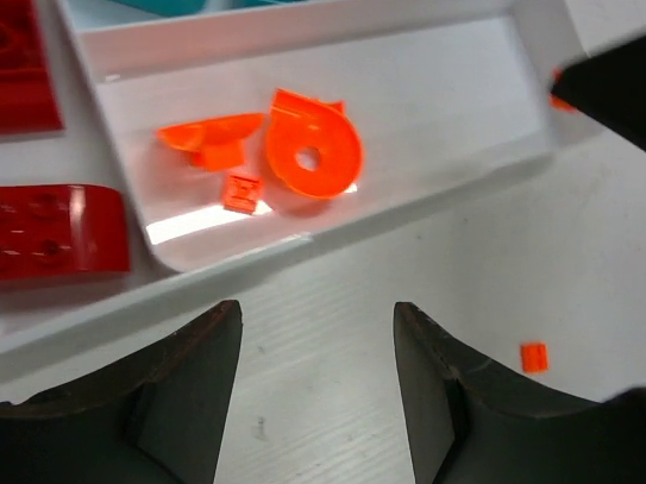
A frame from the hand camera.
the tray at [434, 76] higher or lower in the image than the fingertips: Higher
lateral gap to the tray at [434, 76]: Right by 6 cm
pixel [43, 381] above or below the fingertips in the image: Below
